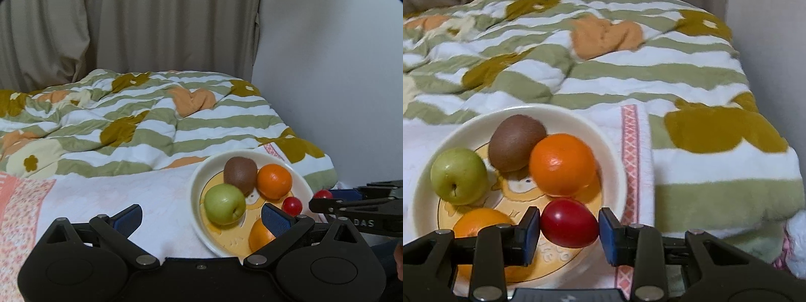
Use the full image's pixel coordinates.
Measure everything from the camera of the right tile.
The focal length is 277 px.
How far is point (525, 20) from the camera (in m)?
0.92
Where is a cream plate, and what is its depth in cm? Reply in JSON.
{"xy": [610, 157], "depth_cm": 23.8}
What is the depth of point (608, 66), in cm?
69.9
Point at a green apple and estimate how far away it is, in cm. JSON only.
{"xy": [459, 176], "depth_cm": 22.3}
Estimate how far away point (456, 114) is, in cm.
58.9
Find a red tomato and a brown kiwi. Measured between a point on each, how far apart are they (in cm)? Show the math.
Red tomato: at (569, 223), depth: about 13.3 cm
Brown kiwi: at (516, 141), depth: about 25.3 cm
Offset across the image: about 6.4 cm
Depth offset = 25.3 - 13.3 = 12.0 cm
Total distance = sqrt(offset across the image^2 + depth offset^2) = sqrt(6.4^2 + 12.0^2) = 13.6 cm
